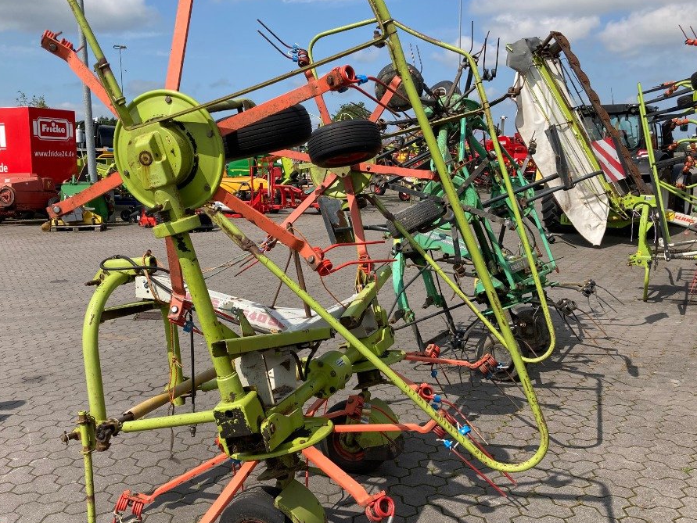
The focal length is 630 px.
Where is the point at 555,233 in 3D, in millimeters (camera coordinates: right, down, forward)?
(4835, -656, 15017)

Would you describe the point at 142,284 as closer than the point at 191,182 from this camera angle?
No

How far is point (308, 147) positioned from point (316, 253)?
71cm

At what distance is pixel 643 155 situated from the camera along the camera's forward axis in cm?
1348

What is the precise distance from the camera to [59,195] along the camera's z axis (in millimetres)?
18310

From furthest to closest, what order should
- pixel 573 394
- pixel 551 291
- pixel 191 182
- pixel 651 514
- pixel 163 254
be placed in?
pixel 163 254, pixel 551 291, pixel 573 394, pixel 651 514, pixel 191 182

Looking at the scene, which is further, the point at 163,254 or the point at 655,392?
the point at 163,254

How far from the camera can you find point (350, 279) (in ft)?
34.9

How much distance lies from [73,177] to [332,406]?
17935mm

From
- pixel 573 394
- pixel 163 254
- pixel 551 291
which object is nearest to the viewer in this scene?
pixel 573 394

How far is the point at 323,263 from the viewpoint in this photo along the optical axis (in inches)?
125

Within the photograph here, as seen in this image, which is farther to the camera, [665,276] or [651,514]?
[665,276]

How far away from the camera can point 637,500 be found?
11.9ft

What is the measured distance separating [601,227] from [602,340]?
5.12 ft

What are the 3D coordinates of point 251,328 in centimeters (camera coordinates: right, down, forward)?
(-48, 33, 309)

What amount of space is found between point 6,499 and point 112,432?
51.4 inches

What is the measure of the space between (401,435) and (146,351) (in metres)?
3.73

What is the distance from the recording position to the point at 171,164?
260 cm

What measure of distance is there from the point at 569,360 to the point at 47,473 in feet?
15.0

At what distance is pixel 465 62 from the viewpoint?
18.3 ft

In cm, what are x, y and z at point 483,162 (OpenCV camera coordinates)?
(112, -82, 532)

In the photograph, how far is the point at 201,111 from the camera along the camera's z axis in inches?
104

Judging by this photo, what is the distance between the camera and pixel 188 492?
384 centimetres
